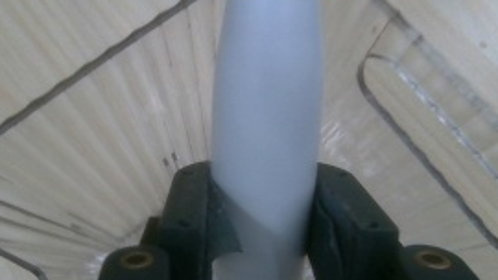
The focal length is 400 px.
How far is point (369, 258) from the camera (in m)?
0.071
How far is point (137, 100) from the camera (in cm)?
19.7
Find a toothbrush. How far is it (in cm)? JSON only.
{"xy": [270, 69], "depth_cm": 7.8}
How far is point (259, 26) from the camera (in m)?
0.076
